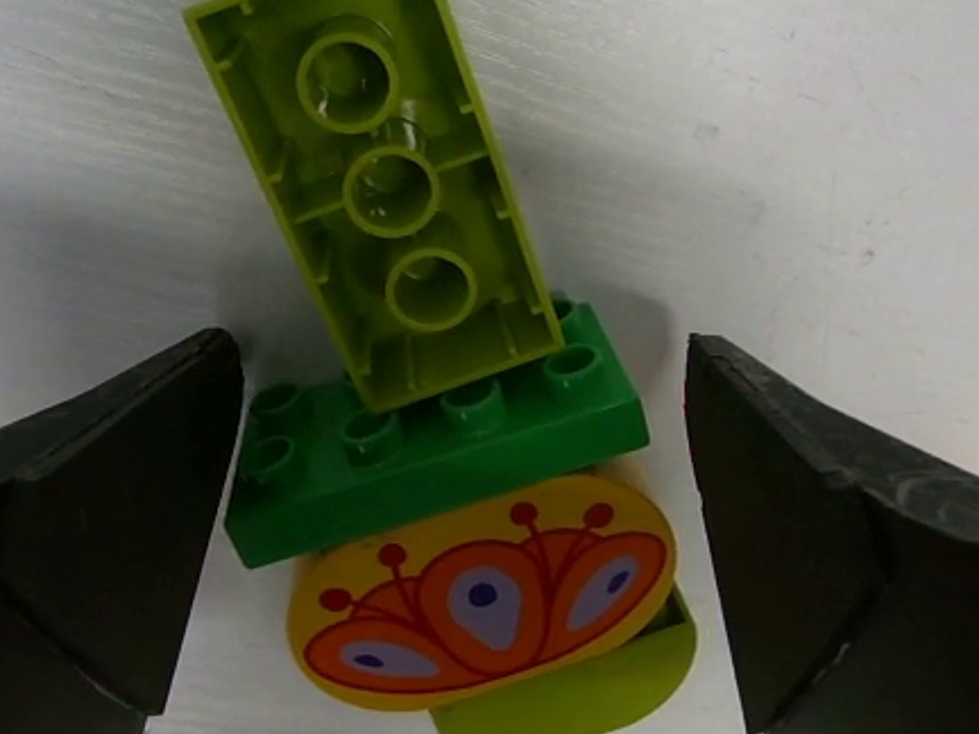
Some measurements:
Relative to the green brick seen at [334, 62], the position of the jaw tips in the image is lower.
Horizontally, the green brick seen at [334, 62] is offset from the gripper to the left.
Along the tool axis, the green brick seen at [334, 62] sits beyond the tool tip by 1.3 centimetres.
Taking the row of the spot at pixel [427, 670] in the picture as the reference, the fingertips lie above it.
